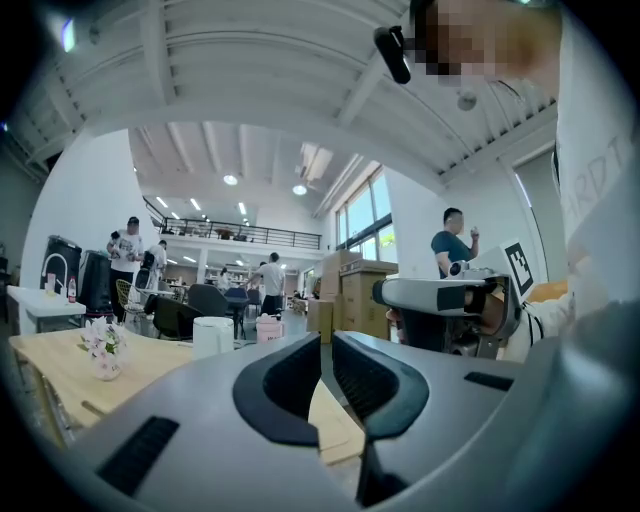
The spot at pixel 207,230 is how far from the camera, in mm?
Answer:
Roughly 6196 mm
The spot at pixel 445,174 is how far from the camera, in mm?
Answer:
Roughly 1902 mm
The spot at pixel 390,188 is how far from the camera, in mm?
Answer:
Roughly 3287 mm
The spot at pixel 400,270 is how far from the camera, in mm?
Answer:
Roughly 2895 mm
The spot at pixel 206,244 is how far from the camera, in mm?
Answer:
Roughly 5535 mm
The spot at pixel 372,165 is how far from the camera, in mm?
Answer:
Roughly 4141 mm
